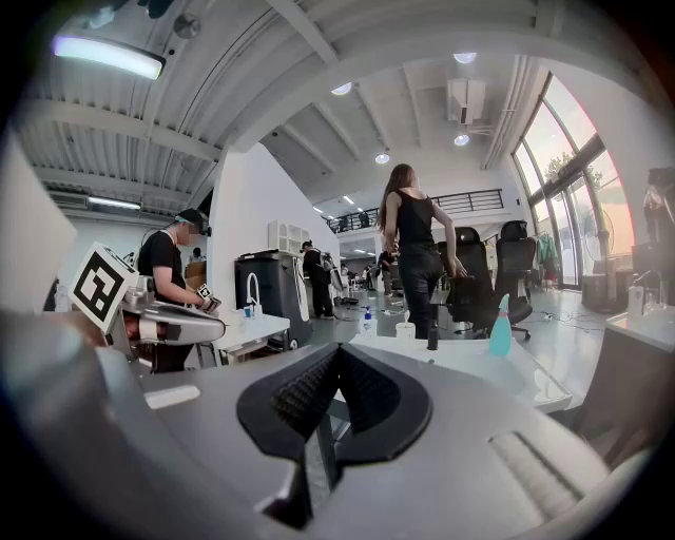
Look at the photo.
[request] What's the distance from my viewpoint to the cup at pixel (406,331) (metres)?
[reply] 0.57
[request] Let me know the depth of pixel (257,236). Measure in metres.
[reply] 2.66
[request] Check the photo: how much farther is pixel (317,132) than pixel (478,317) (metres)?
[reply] 3.98
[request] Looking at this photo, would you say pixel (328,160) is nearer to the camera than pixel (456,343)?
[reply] Nope
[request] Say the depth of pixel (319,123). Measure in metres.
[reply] 4.46
